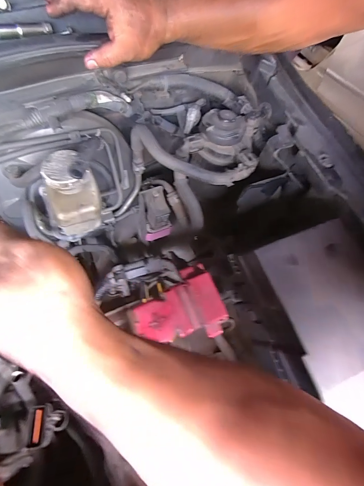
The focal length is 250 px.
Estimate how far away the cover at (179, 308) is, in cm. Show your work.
Endpoints: (130, 315), (229, 315)
Physical span ≈ 11.1 cm
Span in the image = 229 - 130 = 99 px
Distance = focal length × physical span / span in the image = 250 × 11.1 / 99 = 28.0 cm
